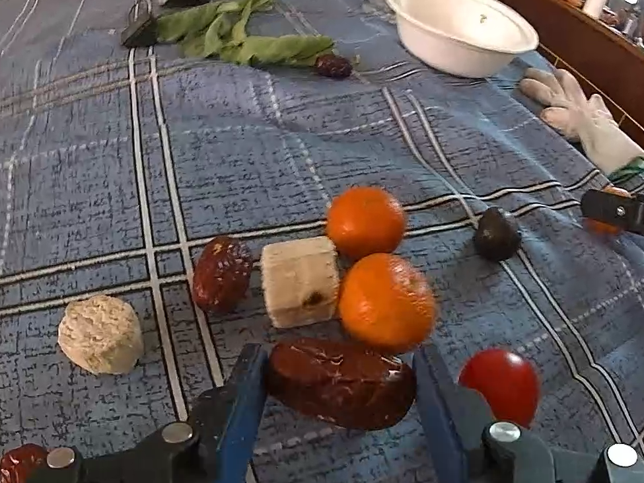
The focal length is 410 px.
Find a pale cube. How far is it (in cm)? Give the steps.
Position in the image: (300, 281)
Endpoints: (294, 239), (308, 325)
Size in pixels = √((308 - 294)² + (325 - 239)²) = 87 px
Real size ≈ 2.9 cm
Depth = focal length × real size / size in pixels = 410 × 2.9 / 87 = 13.7 cm
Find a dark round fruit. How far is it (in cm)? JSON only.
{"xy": [497, 234], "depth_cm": 17.8}
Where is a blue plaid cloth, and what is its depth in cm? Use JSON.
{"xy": [79, 174], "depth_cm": 16.4}
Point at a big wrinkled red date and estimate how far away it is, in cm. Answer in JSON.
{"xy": [341, 383], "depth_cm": 10.4}
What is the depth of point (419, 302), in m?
0.129
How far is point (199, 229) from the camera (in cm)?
16.2
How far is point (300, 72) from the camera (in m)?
0.273
